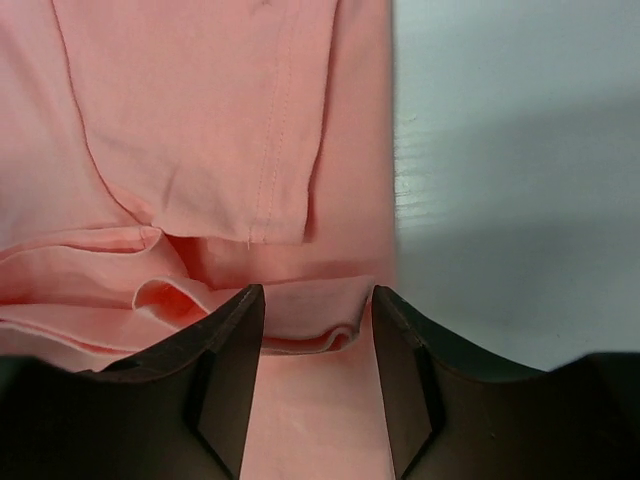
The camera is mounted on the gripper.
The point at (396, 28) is 0.0 centimetres above the tabletop.
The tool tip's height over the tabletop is 3.2 centimetres.
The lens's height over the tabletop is 17.2 centimetres.
